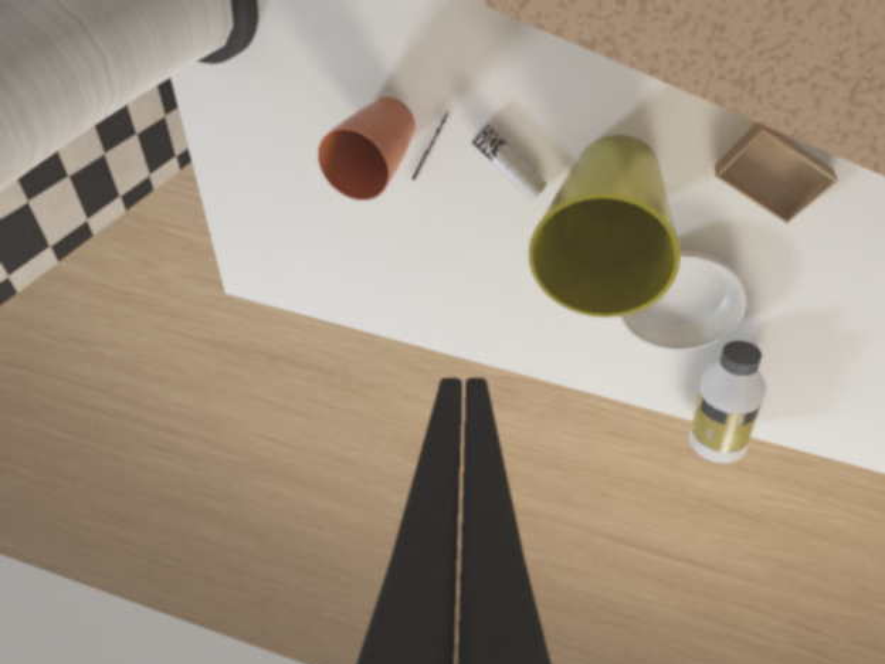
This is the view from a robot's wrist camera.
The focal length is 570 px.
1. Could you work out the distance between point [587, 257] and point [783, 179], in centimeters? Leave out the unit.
14
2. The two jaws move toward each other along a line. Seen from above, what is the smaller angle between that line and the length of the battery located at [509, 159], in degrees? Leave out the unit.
41
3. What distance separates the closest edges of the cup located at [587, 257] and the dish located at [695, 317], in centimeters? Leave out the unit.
3
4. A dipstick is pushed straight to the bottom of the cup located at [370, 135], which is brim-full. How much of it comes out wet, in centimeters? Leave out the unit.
7
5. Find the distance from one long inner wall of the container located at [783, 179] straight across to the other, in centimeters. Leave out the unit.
4
